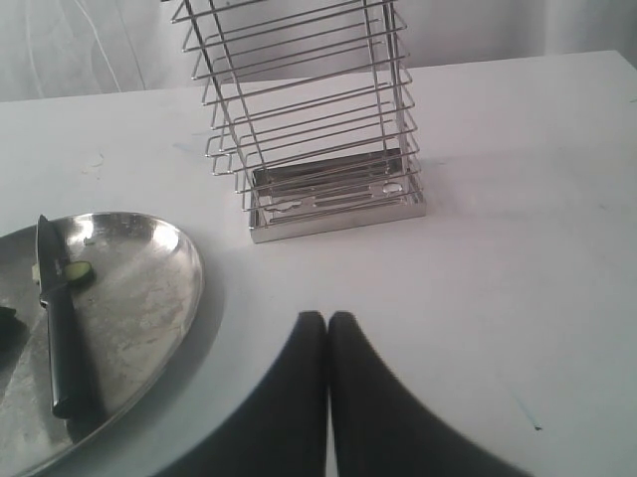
farther from camera (the surface at (592, 358) vs the surface at (236, 311)) = the surface at (236, 311)
farther from camera (the surface at (518, 37) vs the surface at (378, 250)) = the surface at (518, 37)
farther from camera (the surface at (68, 409) vs the surface at (234, 205)) = the surface at (234, 205)
the surface at (472, 237) distance to camera = 38.8 cm
